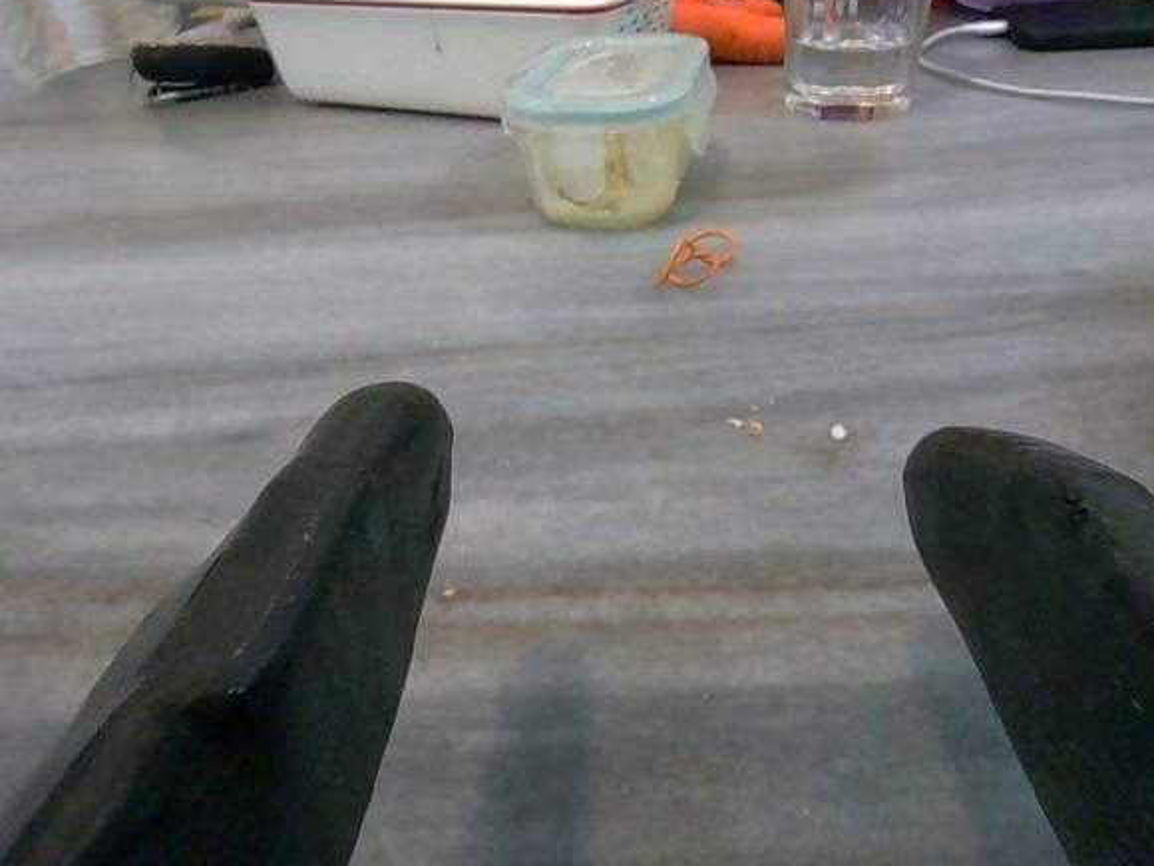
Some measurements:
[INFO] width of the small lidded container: 7.0 centimetres
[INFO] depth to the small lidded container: 24.8 centimetres
